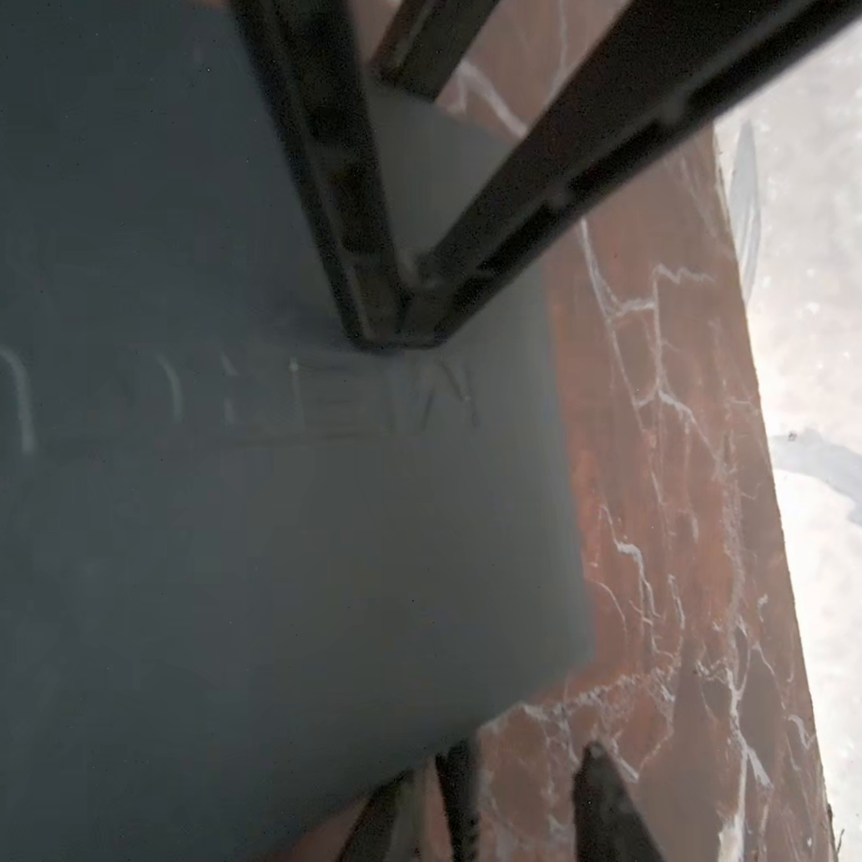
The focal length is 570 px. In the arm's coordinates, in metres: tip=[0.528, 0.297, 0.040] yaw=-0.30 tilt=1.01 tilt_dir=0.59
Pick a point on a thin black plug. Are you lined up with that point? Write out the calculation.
Thin black plug: at (458, 796)
Going straight down, the gripper lands at: (471, 765)
Gap right in the image ~ 0.000 m
Gap up in the image ~ -0.005 m
Image right, in the arm's axes = (cos(yaw), sin(yaw)) = (cos(-0.30), sin(-0.30)) = (0.955, -0.296)
Image up, in the arm's axes = (-sin(yaw), cos(yaw)) = (0.296, 0.955)
Move = gap right * image right + gap up * image up = 0.000 * (0.955, -0.296) + (-0.005) * (0.296, 0.955) = (-0.001, -0.005) m
Target = tip + move = (0.528, 0.297) + (-0.001, -0.005) = (0.527, 0.292) m
Length of the move = sqrt((-0.001)**2 + (-0.005)**2) = 0.005 m
Lined up (within 0.02 m)? 0.005 < 0.02, so yes
